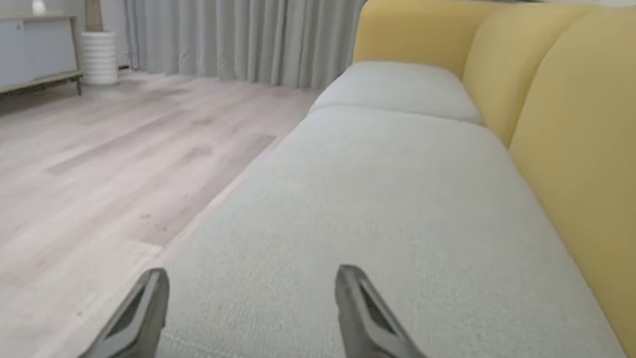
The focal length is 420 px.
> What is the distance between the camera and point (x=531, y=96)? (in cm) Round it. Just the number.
124
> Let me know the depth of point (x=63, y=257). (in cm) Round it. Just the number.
102
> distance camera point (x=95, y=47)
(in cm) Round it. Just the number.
279
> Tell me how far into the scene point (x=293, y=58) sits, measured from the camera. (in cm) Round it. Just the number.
337
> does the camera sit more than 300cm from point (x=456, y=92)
no
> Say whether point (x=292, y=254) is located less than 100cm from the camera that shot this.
yes
